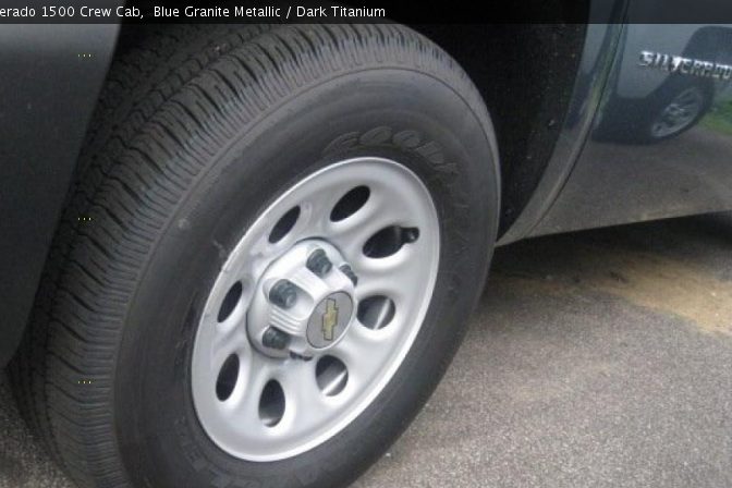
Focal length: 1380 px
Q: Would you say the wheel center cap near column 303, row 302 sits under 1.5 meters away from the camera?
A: no
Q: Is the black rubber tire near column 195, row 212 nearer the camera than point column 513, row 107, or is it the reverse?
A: the black rubber tire near column 195, row 212
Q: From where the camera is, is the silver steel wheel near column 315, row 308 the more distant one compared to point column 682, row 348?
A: no
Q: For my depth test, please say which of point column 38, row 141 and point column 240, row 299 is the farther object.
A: point column 240, row 299
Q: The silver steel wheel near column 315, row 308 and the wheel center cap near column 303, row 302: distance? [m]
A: 0.02 meters
